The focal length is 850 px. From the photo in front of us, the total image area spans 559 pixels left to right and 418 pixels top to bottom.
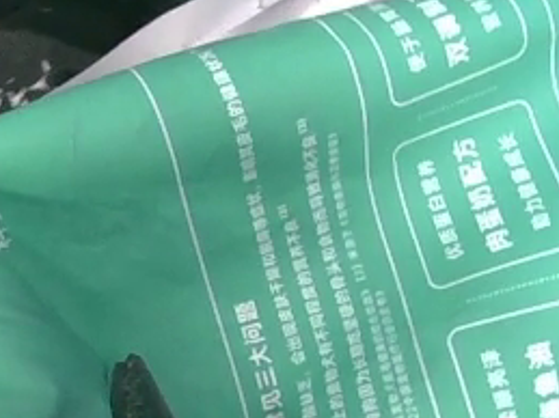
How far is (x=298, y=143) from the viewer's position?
0.147 m

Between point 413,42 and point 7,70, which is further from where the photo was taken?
point 7,70

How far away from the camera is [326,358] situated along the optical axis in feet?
0.494

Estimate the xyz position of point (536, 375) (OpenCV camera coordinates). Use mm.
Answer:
(45, 30, 159)

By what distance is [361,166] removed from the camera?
0.153 meters

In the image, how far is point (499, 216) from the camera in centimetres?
16.1

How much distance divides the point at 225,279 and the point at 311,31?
44 mm

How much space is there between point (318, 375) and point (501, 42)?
67 millimetres

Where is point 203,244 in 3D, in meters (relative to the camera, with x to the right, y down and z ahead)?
(-0.013, 0.006, 0.143)

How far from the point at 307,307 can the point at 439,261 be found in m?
0.025

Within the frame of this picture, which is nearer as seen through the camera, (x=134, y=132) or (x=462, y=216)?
(x=134, y=132)

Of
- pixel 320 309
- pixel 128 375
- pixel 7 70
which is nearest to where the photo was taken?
pixel 128 375

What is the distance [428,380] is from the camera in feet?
0.509

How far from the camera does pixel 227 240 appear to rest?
14.5 centimetres

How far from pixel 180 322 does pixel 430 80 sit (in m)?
0.060

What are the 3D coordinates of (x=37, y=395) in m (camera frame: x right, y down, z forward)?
(-0.030, 0.023, 0.100)

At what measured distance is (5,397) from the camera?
0.099 m

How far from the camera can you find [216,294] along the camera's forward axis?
5.70 inches

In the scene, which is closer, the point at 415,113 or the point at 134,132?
the point at 134,132

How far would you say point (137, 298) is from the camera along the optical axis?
0.139 metres

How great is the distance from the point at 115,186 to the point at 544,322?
0.265ft

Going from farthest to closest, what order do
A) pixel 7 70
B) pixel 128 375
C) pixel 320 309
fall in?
1. pixel 7 70
2. pixel 320 309
3. pixel 128 375

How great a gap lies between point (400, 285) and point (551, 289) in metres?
0.027
